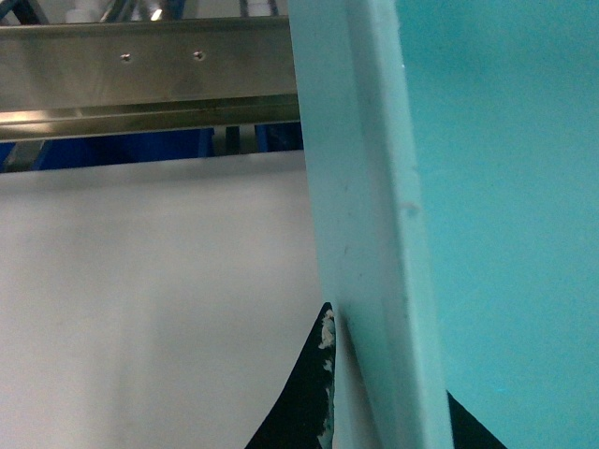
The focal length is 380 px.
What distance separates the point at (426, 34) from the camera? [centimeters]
16.2 centimeters
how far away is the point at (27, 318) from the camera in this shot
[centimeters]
34.6 centimeters
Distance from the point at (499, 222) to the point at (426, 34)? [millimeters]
87 millimeters
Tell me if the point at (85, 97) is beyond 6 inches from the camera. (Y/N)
Y
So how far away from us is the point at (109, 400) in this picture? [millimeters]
315 millimeters
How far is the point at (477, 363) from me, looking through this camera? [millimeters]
149 millimeters
